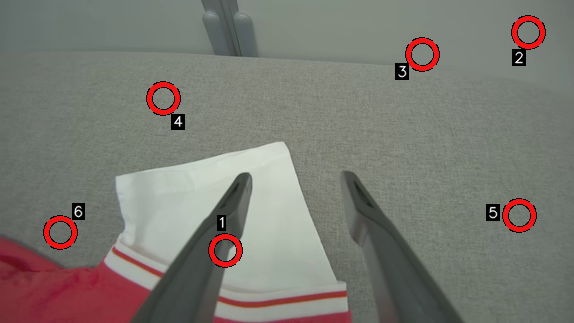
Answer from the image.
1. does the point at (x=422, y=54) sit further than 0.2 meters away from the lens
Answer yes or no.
Yes.
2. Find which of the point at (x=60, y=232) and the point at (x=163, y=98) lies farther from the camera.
point at (x=163, y=98)
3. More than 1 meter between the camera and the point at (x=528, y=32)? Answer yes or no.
No.
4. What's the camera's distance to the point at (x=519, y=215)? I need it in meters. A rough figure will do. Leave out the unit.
0.17
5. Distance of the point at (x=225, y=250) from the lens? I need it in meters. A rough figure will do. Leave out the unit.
0.07
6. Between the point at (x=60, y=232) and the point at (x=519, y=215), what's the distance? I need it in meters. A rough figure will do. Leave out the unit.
0.36
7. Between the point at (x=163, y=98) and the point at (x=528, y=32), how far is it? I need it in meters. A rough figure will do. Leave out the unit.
0.65
